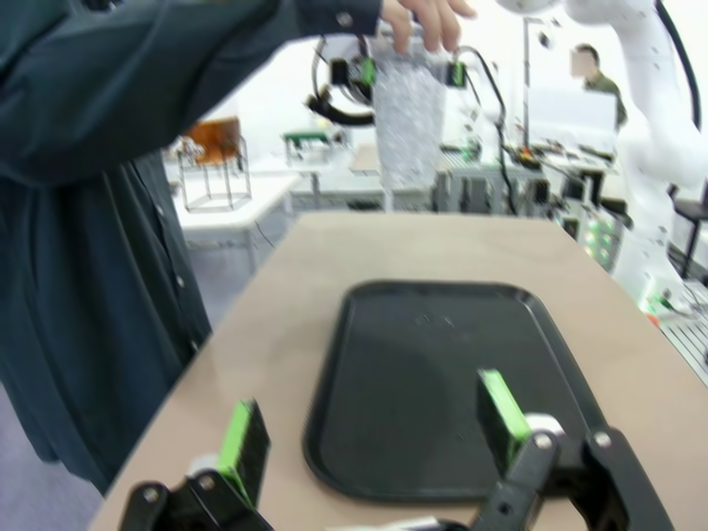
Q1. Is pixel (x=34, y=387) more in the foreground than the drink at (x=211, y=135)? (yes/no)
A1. yes

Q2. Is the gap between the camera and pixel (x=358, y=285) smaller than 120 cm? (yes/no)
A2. yes

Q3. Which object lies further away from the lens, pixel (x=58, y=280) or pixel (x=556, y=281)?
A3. pixel (x=556, y=281)

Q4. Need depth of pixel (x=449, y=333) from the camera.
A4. approximately 46.0 cm

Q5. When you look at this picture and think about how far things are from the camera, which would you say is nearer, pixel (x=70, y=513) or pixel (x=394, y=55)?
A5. pixel (x=394, y=55)

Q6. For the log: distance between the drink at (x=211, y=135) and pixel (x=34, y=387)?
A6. approximately 77.2 cm

